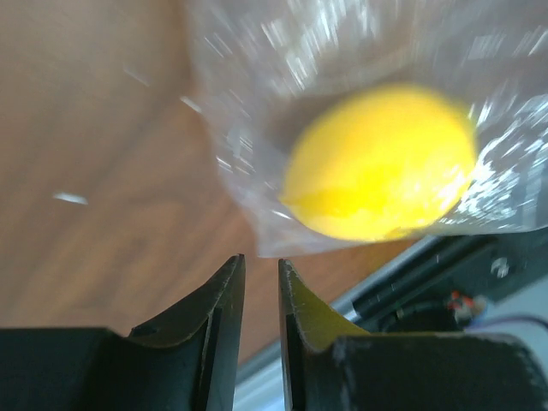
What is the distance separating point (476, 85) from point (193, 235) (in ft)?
0.615

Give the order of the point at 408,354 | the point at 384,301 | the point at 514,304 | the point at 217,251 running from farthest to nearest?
1. the point at 514,304
2. the point at 384,301
3. the point at 217,251
4. the point at 408,354

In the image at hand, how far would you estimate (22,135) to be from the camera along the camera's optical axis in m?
0.160

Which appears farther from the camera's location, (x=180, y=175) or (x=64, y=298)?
(x=64, y=298)

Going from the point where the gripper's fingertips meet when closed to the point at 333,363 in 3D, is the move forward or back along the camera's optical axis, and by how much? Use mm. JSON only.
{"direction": "back", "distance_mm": 116}

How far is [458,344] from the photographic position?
0.032 metres

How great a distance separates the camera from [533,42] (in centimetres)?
16.6

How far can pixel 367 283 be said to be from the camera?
28.9cm

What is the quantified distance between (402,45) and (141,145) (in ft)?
0.452

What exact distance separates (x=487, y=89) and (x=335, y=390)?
0.201 metres

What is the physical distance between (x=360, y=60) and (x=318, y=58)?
0.020 meters

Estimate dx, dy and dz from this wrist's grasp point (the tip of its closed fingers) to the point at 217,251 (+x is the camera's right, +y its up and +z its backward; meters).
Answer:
(-0.035, -0.006, -0.085)

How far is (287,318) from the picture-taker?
0.272 feet

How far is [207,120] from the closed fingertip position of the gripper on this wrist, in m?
0.077

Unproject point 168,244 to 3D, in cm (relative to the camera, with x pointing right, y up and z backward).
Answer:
(-7.4, -2.4, -22.2)

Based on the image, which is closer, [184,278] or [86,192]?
[86,192]

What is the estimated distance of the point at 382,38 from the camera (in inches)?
6.02

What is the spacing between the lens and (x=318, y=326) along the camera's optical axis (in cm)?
7.6

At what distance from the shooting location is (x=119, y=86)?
151mm

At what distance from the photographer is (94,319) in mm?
265

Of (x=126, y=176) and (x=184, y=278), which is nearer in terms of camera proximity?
(x=126, y=176)

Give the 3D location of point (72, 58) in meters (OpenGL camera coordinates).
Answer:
(-0.089, 0.064, -0.141)

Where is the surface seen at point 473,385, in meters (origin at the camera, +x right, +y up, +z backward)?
(0.018, -0.016, -0.030)

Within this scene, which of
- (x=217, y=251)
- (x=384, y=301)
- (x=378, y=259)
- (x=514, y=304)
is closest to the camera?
(x=217, y=251)

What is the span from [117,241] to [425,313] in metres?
0.257

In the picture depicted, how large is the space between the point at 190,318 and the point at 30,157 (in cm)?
14.7

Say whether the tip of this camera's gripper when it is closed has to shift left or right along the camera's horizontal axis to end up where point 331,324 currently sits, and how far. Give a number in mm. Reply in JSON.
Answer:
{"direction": "right", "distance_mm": 20}
